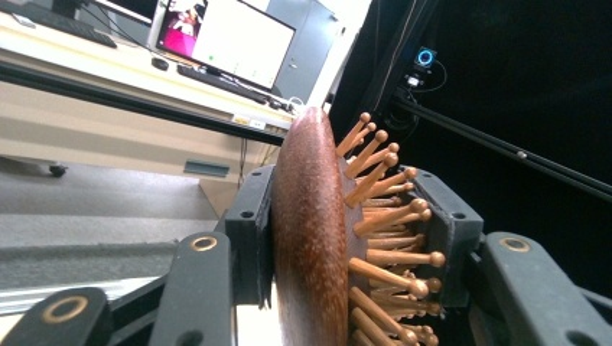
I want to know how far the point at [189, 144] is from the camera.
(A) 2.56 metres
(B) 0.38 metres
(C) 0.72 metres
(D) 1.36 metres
(D)
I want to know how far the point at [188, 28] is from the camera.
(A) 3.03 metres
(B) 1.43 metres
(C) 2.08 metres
(B)
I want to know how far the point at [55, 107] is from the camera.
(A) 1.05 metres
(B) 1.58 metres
(A)
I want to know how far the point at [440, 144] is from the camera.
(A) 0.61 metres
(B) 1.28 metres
(B)
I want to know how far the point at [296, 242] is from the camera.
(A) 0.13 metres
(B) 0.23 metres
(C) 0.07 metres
(C)
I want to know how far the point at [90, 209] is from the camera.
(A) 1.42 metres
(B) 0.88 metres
(A)
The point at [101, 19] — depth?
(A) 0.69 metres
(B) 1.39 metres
(B)
